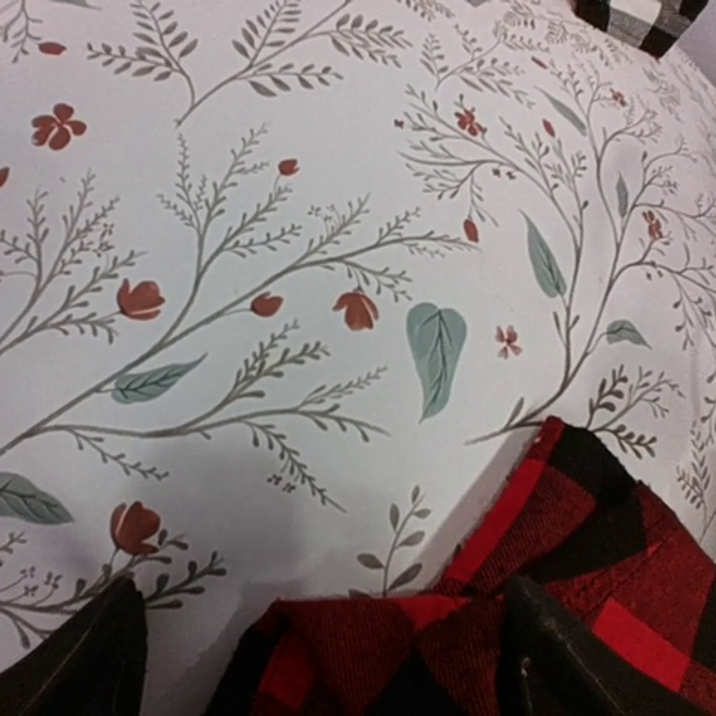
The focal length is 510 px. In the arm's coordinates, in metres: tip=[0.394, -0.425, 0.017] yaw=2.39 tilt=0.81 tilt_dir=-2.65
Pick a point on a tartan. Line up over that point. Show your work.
Tartan: pixel (572, 525)
Where the gripper would land: (322, 608)
Offset right in the image ≈ 0.063 m
Offset up in the image ≈ 0.013 m
Image right, in the arm's axes = (cos(yaw), sin(yaw)) = (cos(2.39), sin(2.39)) = (-0.731, 0.683)
Image up, in the arm's axes = (-sin(yaw), cos(yaw)) = (-0.683, -0.731)
Move = offset right × image right + offset up × image up = 0.063 × (-0.731, 0.683) + 0.013 × (-0.683, -0.731) = (-0.055, 0.034) m
New position = tip + move = (0.394, -0.425) + (-0.055, 0.034) = (0.339, -0.391) m
Length of the move = √((-0.055)² + 0.034²) = 0.065 m
Lined up before the move (within 0.02 m)? 0.065 ≥ 0.02, so no
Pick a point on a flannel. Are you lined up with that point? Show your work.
Flannel: pixel (648, 26)
Where the gripper would land: (322, 608)
Offset right in the image ≈ 0.242 m
Offset up in the image ≈ 0.319 m
Image right, in the arm's axes = (cos(yaw), sin(yaw)) = (cos(2.39), sin(2.39)) = (-0.731, 0.683)
Image up, in the arm's axes = (-sin(yaw), cos(yaw)) = (-0.683, -0.731)
Move = offset right × image right + offset up × image up = 0.242 × (-0.731, 0.683) + 0.319 × (-0.683, -0.731) = (-0.395, -0.068) m
New position = tip + move = (0.394, -0.425) + (-0.395, -0.068) = (-0.001, -0.493) m
Length of the move = √((-0.395)² + (-0.068)²) = 0.401 m
Lined up (within 0.02 m)? 0.401 ≥ 0.02, so no
